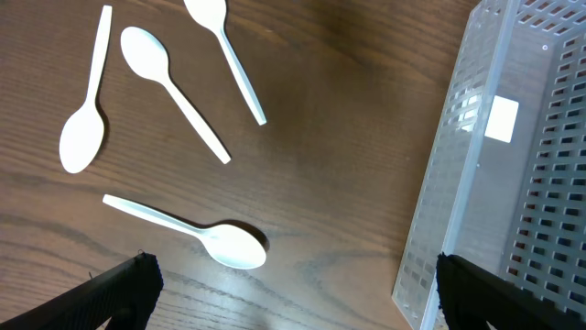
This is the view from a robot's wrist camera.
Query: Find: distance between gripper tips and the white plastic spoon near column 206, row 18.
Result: 282 mm in a straight line.
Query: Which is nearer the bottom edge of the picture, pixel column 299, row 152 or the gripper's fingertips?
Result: The gripper's fingertips are nearer the bottom of the picture than pixel column 299, row 152.
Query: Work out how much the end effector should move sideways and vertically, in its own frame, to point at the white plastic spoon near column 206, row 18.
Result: Shift 89 mm to the left and 74 mm up.
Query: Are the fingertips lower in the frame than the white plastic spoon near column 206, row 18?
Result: Yes.
